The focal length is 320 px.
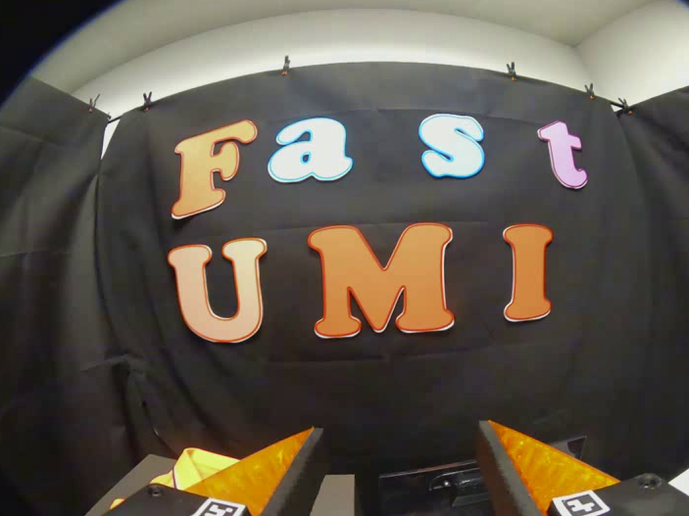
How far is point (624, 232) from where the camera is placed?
0.83 m

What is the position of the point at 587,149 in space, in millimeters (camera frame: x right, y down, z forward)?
(884, -530, 873)

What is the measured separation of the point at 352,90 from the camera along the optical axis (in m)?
0.89

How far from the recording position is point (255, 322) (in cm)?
82.0

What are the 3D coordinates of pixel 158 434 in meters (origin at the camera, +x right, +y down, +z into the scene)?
(-0.705, 0.652, 0.787)

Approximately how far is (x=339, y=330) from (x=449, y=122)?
31.13 inches

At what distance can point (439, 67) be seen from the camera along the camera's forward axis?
0.91 metres

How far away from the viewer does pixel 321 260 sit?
0.82m

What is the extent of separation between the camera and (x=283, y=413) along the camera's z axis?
814 millimetres

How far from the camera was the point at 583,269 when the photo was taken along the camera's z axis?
2.682ft

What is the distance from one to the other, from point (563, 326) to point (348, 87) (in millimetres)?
1131

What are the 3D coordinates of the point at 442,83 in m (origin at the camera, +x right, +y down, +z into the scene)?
(0.295, -0.712, 0.899)

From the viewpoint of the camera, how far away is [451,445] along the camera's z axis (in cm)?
77.3

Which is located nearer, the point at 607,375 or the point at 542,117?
the point at 607,375

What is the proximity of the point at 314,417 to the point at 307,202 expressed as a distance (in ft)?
2.29

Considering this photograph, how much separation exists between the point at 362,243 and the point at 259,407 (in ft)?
2.06

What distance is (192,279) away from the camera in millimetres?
830

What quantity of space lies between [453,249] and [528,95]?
80.8 centimetres

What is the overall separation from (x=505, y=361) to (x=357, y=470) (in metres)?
0.63
